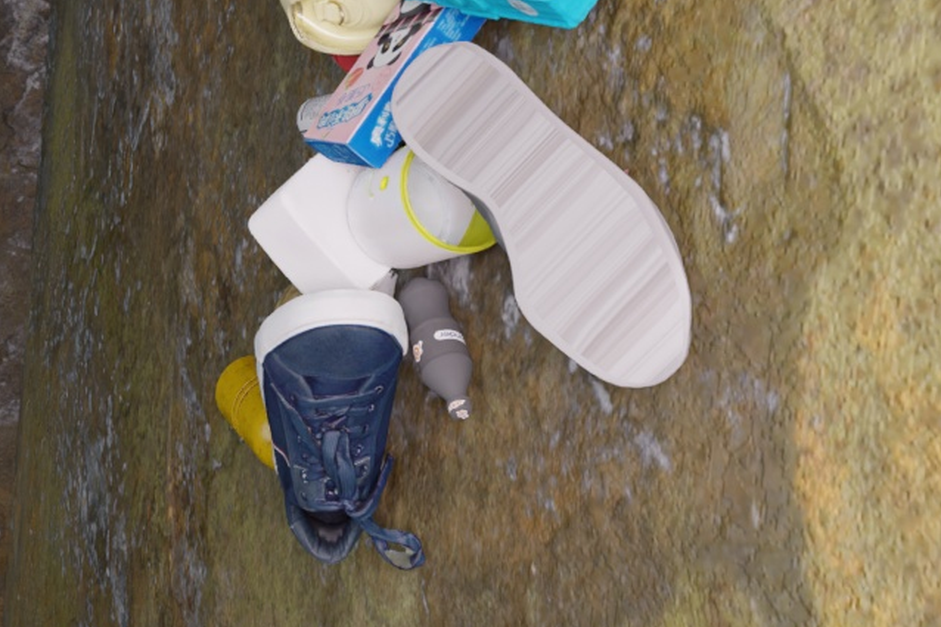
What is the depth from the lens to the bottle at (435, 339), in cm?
92.7
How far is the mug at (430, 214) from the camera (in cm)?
90.2
